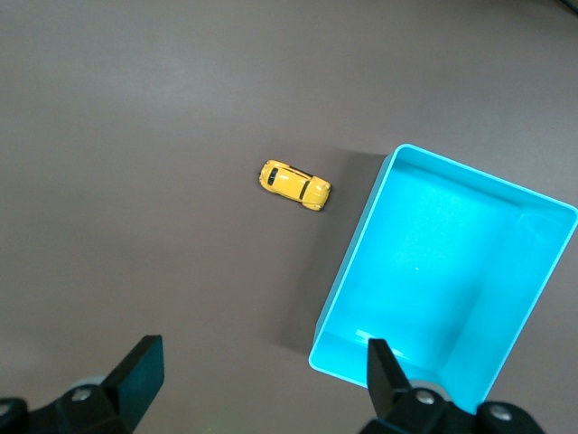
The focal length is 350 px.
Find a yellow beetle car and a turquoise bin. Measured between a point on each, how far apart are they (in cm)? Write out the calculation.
Yellow beetle car: at (280, 178), depth ≈ 51.0 cm
Turquoise bin: at (456, 248), depth ≈ 53.4 cm
Difference across the image ≈ 28.8 cm
Depth difference = 53.4 − 51.0 = 2.4 cm
Total distance = √(difference across the image² + depth difference²) = √(28.8² + 2.4²) = 28.9 cm
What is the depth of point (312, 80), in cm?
51.3
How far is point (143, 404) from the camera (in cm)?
13.0
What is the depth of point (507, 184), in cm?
41.6
